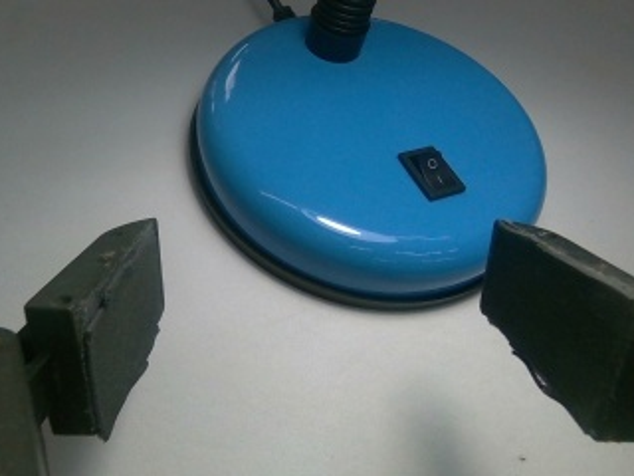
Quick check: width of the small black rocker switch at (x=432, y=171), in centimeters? 2.0 centimeters
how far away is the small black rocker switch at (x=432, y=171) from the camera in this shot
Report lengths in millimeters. 148 millimeters
